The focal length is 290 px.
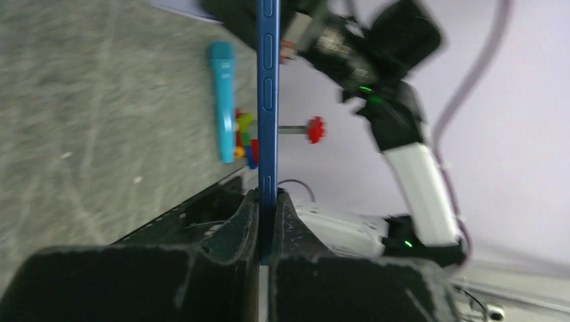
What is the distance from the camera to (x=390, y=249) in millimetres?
459

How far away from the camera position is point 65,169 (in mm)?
326

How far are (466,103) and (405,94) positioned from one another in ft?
1.392

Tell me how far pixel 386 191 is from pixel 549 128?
374 millimetres

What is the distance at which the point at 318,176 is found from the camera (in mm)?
836

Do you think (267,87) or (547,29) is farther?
(547,29)

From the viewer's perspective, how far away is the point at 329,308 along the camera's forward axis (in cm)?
3.0

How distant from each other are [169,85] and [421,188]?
1.324 feet

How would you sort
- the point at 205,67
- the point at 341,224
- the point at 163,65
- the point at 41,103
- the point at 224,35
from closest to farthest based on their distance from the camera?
the point at 41,103
the point at 163,65
the point at 341,224
the point at 205,67
the point at 224,35

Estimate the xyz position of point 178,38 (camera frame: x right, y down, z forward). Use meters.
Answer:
(-0.171, -0.201, 0.466)

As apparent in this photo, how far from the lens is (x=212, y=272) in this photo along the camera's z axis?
4.3 cm

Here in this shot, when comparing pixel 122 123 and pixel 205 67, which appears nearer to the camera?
pixel 122 123

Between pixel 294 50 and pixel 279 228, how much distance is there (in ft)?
0.748

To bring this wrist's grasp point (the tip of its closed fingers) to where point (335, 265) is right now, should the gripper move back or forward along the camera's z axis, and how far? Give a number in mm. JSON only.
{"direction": "back", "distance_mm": 116}

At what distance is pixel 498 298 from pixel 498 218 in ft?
0.647

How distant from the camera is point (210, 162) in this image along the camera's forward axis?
22.96 inches

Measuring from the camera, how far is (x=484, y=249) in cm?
77.6

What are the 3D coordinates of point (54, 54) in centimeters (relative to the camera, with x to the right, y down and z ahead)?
(-24.4, -11.6, 30.4)

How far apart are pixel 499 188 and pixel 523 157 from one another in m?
0.091

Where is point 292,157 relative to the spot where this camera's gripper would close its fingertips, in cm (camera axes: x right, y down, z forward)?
(3.1, -3.4, 69.8)

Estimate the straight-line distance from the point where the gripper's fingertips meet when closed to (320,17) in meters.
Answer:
0.208

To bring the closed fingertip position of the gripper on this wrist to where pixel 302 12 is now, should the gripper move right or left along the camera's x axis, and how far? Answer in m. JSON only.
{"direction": "right", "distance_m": 0.024}

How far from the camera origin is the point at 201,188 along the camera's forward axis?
1.850 ft

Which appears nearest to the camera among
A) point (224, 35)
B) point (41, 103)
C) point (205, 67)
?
point (41, 103)

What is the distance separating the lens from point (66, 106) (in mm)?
320

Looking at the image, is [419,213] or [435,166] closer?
[435,166]

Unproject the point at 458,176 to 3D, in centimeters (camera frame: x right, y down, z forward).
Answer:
(44.0, 3.5, 72.8)
